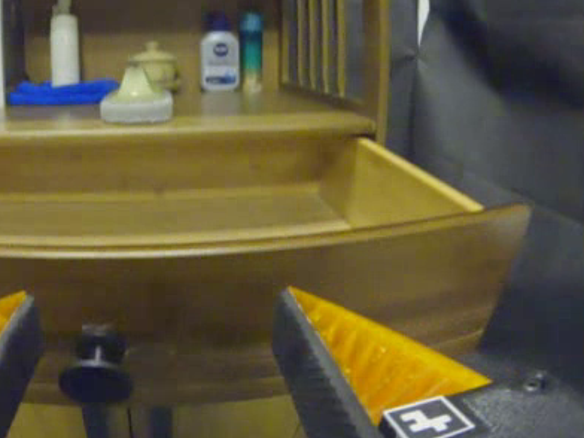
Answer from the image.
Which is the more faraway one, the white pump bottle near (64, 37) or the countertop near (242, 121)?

That would be the white pump bottle.

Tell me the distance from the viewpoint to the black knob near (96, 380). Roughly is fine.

Looks like 20 cm.

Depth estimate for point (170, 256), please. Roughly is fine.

20 cm or so.

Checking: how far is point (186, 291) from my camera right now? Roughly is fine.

It's roughly 21 cm from the lens.

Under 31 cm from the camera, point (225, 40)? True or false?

False.

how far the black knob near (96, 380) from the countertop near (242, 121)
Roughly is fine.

About 35 cm.

